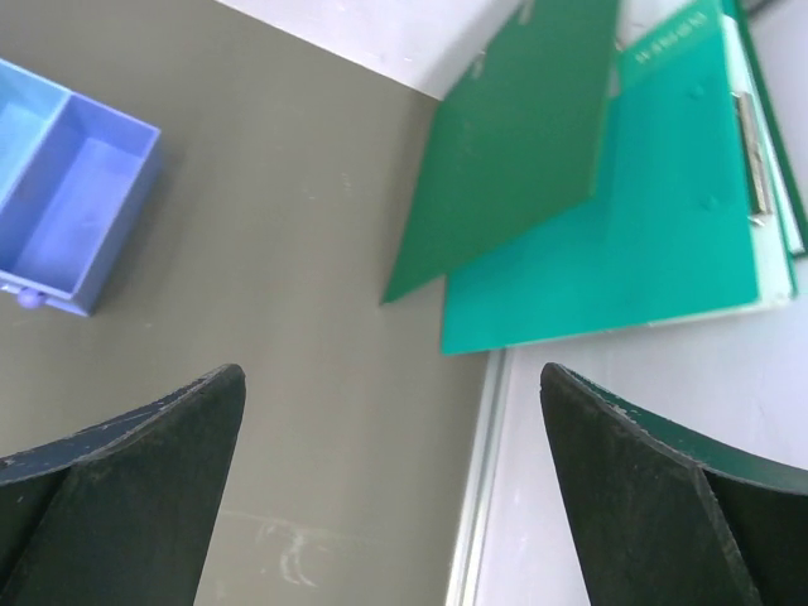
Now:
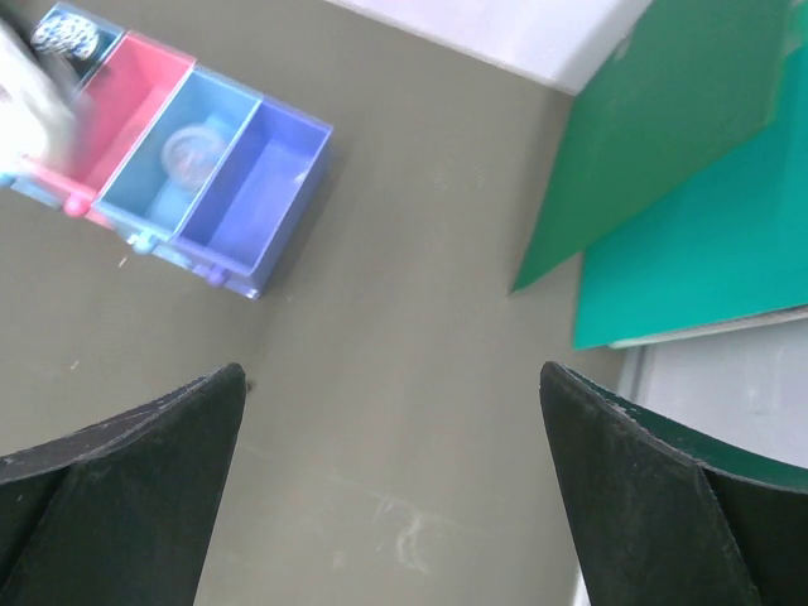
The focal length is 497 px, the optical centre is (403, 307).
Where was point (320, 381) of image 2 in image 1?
hidden
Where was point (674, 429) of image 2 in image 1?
on the gripper
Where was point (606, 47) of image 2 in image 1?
[465, 59]
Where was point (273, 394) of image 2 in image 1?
hidden
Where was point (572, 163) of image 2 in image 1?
[435, 177]
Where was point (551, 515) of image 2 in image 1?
[426, 512]
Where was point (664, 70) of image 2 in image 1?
[513, 106]
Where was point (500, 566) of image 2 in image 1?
[382, 566]
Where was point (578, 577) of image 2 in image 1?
[453, 564]
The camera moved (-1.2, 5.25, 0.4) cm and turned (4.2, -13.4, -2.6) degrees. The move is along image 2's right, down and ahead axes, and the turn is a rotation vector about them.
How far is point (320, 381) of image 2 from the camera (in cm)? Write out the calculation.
Same point in image 1: hidden, so can't triangulate
Depth ≈ 47.9 cm
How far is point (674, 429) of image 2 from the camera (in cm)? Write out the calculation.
Same point in image 1: it moves with the camera, so can't triangulate
Depth ≈ 9.4 cm
